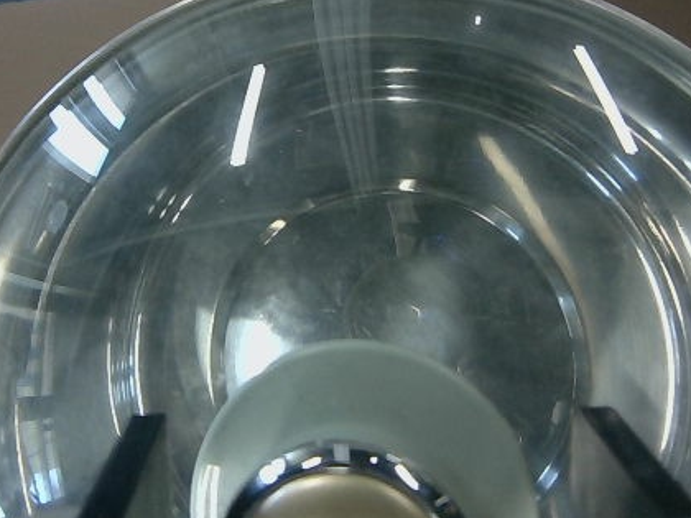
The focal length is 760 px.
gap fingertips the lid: 12.0 centimeters
